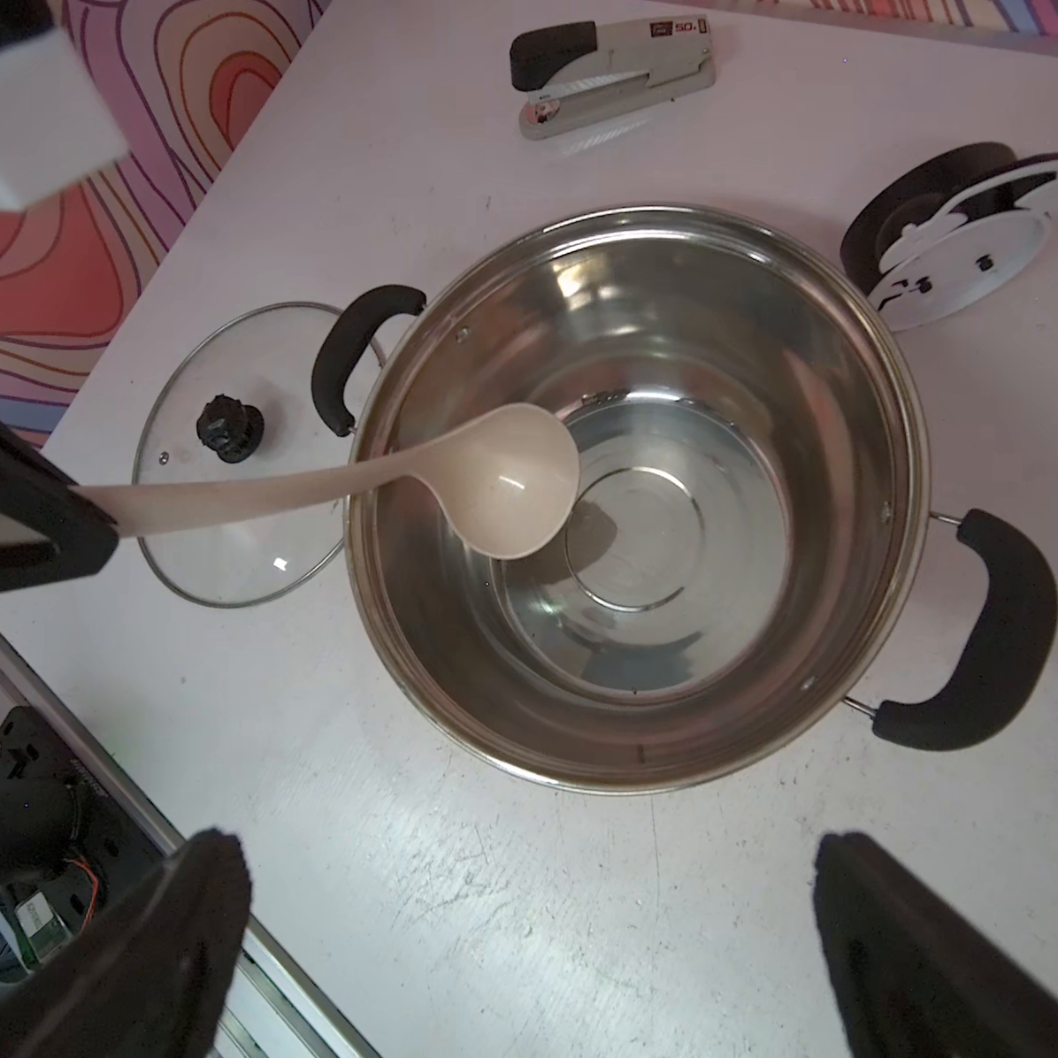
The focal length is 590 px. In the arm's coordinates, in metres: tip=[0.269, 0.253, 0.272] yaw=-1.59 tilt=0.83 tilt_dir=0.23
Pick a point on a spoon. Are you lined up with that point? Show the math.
Spoon: at (509, 497)
Going straight down, the gripper lands at: (642, 801)
Gap right in the image ≈ -0.075 m
Gap up in the image ≈ 0.146 m
Image right, in the arm's axes = (cos(yaw), sin(yaw)) = (cos(-1.59), sin(-1.59)) = (-0.019, -1.000)
Image up, in the arm's axes = (-sin(yaw), cos(yaw)) = (1.000, -0.019)
Move = gap right × image right + gap up × image up = -0.075 × (-0.019, -1.000) + 0.146 × (1.000, -0.019) = (0.147, 0.072) m
Target = tip + move = (0.269, 0.253) + (0.147, 0.072) = (0.416, 0.325) m
Length of the move = √(0.147² + 0.072²) = 0.164 m
Lined up (within 0.02 m)? 0.164 ≥ 0.02, so no
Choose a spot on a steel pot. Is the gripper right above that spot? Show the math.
Steel pot: at (850, 440)
Going straight down, the gripper lands at: (642, 801)
Gap right in the image ≈ 0.101 m
Gap up in the image ≈ 0.148 m
Image right, in the arm's axes = (cos(yaw), sin(yaw)) = (cos(-1.59), sin(-1.59)) = (-0.019, -1.000)
Image up, in the arm's axes = (-sin(yaw), cos(yaw)) = (1.000, -0.019)
Move = gap right × image right + gap up × image up = 0.101 × (-0.019, -1.000) + 0.148 × (1.000, -0.019) = (0.146, -0.104) m
Target = tip + move = (0.269, 0.253) + (0.146, -0.104) = (0.415, 0.149) m
Length of the move = √(0.146² + (-0.104)²) = 0.179 m
Lined up (within 0.02 m)? 0.179 ≥ 0.02, so no
